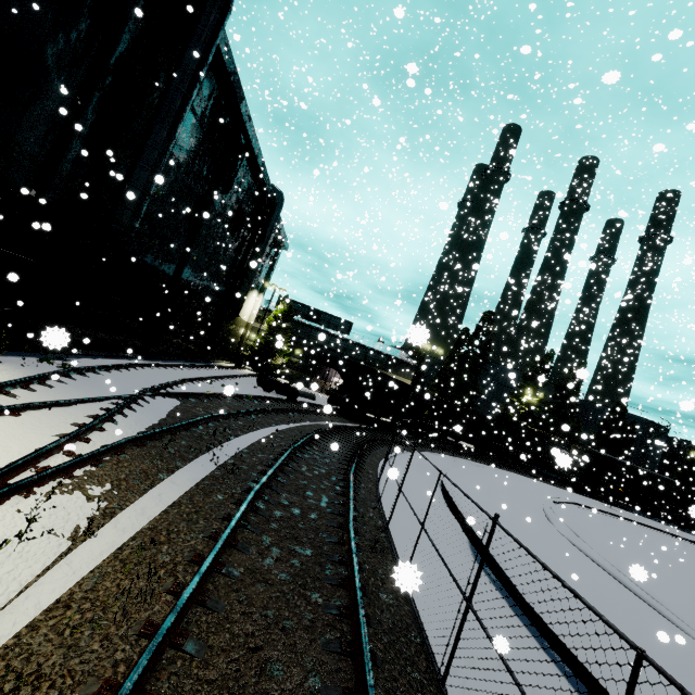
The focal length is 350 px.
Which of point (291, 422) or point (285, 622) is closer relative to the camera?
point (285, 622)

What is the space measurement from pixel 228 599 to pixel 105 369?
11.5 meters

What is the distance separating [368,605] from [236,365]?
31697 millimetres

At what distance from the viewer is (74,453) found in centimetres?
610

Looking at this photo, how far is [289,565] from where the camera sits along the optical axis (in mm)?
5336

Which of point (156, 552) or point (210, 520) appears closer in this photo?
point (156, 552)

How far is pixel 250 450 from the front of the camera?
34.6 feet

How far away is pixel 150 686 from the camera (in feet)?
9.53

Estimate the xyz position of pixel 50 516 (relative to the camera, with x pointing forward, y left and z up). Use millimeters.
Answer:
(4477, 3826, -2175)

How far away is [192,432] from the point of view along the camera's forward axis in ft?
32.2

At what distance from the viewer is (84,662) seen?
292 cm

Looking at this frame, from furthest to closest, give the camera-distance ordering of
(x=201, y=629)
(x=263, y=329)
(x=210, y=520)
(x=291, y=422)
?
(x=263, y=329) > (x=291, y=422) > (x=210, y=520) > (x=201, y=629)

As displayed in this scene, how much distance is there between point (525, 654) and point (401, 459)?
13230mm

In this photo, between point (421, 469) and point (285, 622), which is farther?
point (421, 469)

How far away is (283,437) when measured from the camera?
534 inches

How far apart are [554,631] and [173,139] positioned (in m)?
18.3

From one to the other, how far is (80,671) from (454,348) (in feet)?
181

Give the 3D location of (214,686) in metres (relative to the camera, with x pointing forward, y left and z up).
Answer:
(3.12, 1.19, -3.04)

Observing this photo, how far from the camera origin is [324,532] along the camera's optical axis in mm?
6812

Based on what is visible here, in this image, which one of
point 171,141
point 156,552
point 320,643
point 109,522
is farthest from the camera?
point 171,141

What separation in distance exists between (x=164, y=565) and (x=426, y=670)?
3537mm

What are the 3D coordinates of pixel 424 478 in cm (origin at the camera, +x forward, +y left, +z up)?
(1638, -361, -617)

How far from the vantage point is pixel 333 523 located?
23.9 feet
